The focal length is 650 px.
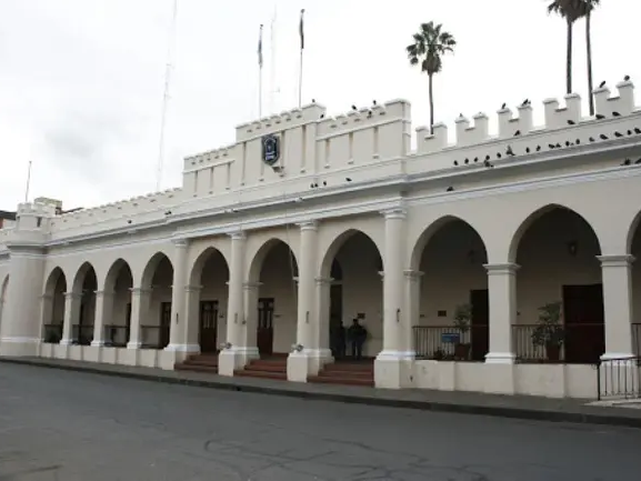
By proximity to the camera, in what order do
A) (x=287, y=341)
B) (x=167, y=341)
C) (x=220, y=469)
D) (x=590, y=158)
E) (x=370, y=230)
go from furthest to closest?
(x=167, y=341) > (x=287, y=341) > (x=370, y=230) > (x=590, y=158) > (x=220, y=469)

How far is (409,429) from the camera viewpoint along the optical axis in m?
10.4

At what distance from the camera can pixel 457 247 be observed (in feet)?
61.2

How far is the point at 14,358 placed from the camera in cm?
2829

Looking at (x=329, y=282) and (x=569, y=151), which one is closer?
(x=569, y=151)

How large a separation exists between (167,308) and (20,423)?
17.9 m

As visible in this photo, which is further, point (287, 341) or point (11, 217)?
point (11, 217)

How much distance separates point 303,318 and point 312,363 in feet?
4.32

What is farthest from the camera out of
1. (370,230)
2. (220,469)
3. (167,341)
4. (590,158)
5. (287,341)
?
(167,341)

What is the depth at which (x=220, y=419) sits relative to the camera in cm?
1139

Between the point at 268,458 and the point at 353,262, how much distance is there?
13.7 metres

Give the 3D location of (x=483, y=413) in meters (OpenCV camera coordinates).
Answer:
(3.12, 3.31, 12.33)

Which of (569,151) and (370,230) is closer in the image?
(569,151)

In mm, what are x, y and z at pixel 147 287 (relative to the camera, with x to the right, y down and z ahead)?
(-6709, 1806, 25029)

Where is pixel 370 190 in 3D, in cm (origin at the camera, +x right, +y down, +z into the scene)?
(134, -134, 1734)

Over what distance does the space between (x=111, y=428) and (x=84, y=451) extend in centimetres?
196

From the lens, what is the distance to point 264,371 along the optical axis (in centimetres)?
1957

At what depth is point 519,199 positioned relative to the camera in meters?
14.8

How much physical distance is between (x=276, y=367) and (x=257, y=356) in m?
1.45

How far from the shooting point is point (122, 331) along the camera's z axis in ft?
98.6

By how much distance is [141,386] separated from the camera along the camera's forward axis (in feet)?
59.4

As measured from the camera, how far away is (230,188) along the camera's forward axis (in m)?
21.7

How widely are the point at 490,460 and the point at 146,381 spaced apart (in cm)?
1422
